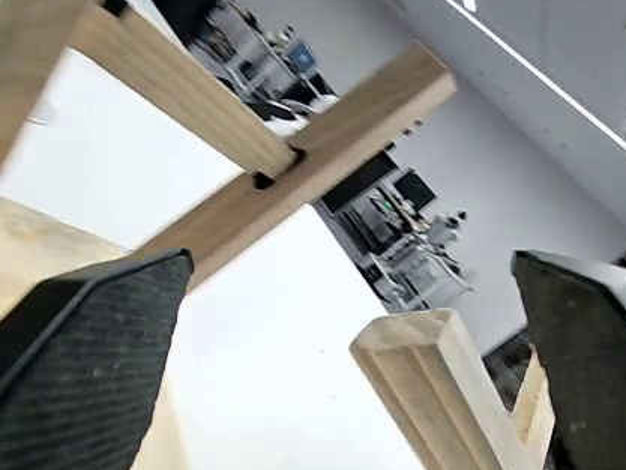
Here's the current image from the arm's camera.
If I'm looking through this camera, how far away is the surface at (72, 284), in cm? A rough figure will do. About 7 centimeters.
Compare the depth of the surface at (12, 241) and the surface at (212, 431). Which is farther? The surface at (212, 431), by depth.
What's the length of the vector from the surface at (400, 96) to the surface at (78, 353), in cm? A rough figure will do. Roughly 21 centimeters.
How far does the camera sit from the surface at (42, 218), in cm? A rough figure will do. It's about 25 centimeters away.
Okay, the surface at (400, 96) versus the surface at (78, 353): which one's closer to the camera? The closer one is the surface at (78, 353).
Can you tell how far the surface at (113, 35) is from the camera, in cm? A rough figure will do. About 16 centimeters from the camera.
Between the surface at (12, 241) and the surface at (113, 35), how far is it, in cm? A rough figure will do. That's roughly 12 centimeters.
